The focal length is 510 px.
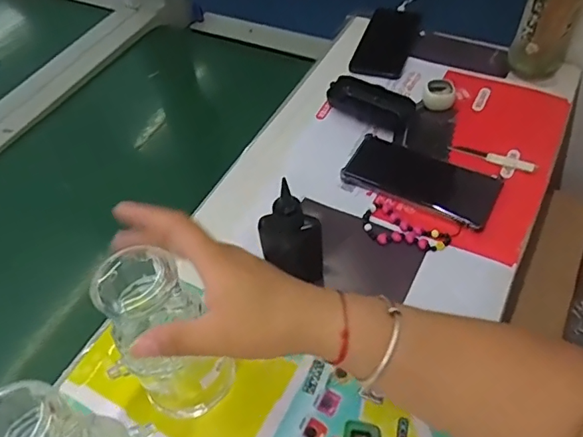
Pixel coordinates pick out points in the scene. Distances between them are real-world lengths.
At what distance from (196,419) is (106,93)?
50.3 centimetres

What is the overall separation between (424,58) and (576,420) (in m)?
0.54

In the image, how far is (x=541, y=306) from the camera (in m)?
0.63

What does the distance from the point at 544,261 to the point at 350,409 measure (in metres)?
0.34

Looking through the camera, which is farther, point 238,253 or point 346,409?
point 346,409

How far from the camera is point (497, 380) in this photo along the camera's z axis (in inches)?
13.36

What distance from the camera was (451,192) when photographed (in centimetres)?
59.6

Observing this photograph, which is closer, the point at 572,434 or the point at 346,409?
the point at 572,434

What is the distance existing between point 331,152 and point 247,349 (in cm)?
36.0

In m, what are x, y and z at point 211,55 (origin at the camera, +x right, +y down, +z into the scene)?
(-0.134, -0.273, 0.854)

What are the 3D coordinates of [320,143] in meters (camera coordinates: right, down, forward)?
(0.036, -0.093, 0.633)

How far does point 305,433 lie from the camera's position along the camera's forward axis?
0.43 metres

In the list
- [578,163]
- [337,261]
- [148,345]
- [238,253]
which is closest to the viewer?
[148,345]

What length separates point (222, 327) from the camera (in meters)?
0.31

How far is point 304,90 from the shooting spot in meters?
0.70

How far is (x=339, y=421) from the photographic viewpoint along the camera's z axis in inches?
16.89

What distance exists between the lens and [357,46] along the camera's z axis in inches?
29.08

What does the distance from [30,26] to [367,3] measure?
0.73 m

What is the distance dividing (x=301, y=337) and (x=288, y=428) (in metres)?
0.15

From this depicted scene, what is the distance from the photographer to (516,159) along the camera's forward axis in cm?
58.9

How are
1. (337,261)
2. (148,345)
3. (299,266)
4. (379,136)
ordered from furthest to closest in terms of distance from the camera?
(379,136) > (337,261) > (299,266) > (148,345)

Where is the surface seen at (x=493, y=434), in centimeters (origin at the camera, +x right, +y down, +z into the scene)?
(13.9, 14.8, 34.9)

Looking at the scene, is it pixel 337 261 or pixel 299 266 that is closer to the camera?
pixel 299 266
